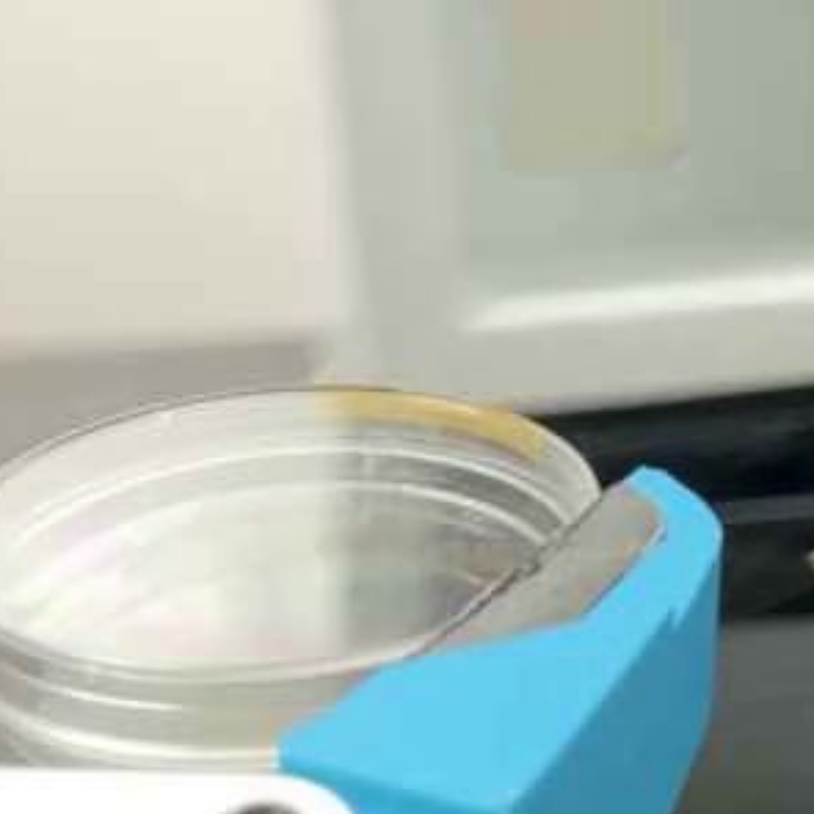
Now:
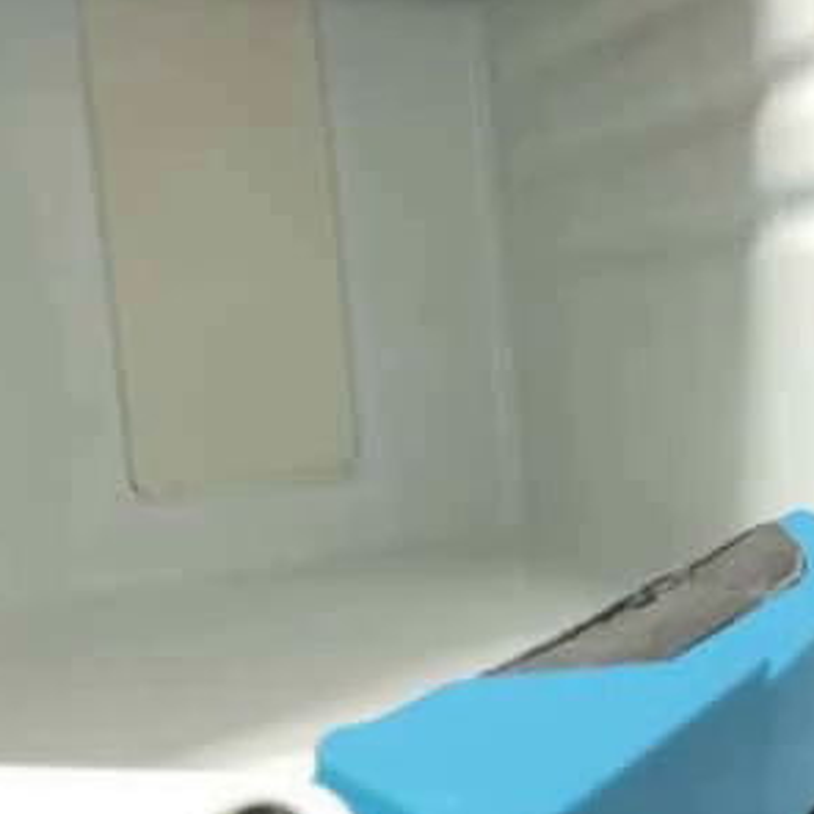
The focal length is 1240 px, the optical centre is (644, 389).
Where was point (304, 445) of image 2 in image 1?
[644, 126]
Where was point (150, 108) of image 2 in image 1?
out of view
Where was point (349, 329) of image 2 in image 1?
[684, 28]
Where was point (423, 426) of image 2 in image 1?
[740, 117]
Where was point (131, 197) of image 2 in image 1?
out of view
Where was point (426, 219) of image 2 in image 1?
out of view
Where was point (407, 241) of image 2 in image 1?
out of view
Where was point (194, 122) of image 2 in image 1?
out of view
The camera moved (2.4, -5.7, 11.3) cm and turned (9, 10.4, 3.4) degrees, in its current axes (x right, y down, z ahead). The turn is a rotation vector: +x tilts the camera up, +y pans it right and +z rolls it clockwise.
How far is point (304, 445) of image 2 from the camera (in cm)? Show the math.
Match in image 1: (644, 126)
Lens distortion: small
Corrected for the turn = (644, 126) rotated by (-9, -10.4, -3.4) degrees = (409, 329)
Shift in y = 329 - 445 = -116 px
Pixels from centre = 329 - 389 = -60 px
Depth = (focal length * move down - pixels from centre * move ahead) / shift = (1240 * (-5.7) - (-60) * 11.3) / (-116) = (-7068 - (-678)) / (-116) = -6390 / (-116) = 55.1 cm
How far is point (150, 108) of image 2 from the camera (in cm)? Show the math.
Match in image 1: out of view, so can't triangulate
Depth: about 51.5 cm
